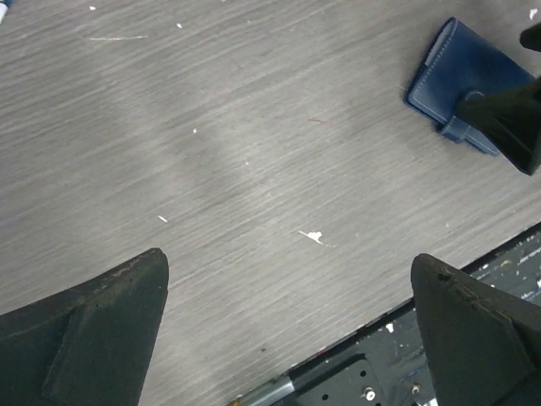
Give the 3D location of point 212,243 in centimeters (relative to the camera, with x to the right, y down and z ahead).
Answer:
(-4.4, 3.1, 31.9)

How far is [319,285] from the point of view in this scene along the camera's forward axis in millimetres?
346

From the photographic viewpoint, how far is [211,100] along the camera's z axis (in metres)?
0.301

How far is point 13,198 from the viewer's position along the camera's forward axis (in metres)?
0.283

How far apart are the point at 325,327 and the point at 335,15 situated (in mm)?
256

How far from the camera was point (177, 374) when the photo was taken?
0.331 meters

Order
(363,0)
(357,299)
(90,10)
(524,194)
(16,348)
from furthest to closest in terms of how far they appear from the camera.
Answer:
(524,194)
(357,299)
(363,0)
(90,10)
(16,348)

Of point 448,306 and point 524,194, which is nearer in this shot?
point 448,306

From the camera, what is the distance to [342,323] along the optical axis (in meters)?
0.358

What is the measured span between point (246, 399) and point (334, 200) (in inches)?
7.33

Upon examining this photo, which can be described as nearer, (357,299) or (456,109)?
(456,109)

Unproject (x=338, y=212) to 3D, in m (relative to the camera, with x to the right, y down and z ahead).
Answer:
(0.057, 0.008, 0.339)

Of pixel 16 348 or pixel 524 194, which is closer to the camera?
pixel 16 348

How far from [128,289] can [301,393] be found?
0.289 meters

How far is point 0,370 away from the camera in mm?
66

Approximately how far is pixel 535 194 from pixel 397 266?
0.161 m

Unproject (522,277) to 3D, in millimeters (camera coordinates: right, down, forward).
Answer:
(257, 75, 396)

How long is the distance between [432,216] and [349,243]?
0.273 ft

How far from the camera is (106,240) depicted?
30.1 centimetres

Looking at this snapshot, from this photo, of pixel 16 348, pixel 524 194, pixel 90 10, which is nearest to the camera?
pixel 16 348

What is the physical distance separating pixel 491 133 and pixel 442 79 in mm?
60

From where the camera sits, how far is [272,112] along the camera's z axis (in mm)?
312

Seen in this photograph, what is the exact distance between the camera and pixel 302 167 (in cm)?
32.5
